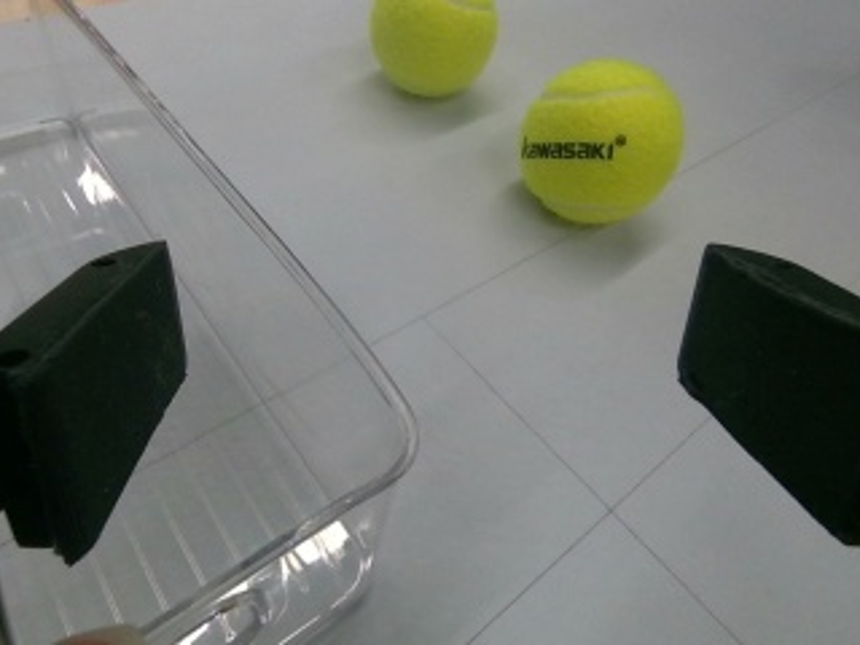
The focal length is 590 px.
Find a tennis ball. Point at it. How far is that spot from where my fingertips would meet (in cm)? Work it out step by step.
Where the fingertips would meet: at (420, 297), depth ≈ 10.8 cm
Tennis ball: at (603, 127), depth ≈ 21.8 cm
Ahead = object depth − fingertip depth = 21.8 − 10.8 = 11.0 cm
Right of the fingertips ≈ 7.3 cm
Down from the fingertips ≈ -6.9 cm
Total distance = √(ahead² + right² + down²) = √(11.0² + 7.3² + (-6.9)²) = 14.9 cm
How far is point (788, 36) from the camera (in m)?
0.430
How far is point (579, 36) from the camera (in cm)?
38.8
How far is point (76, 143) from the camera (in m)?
0.259
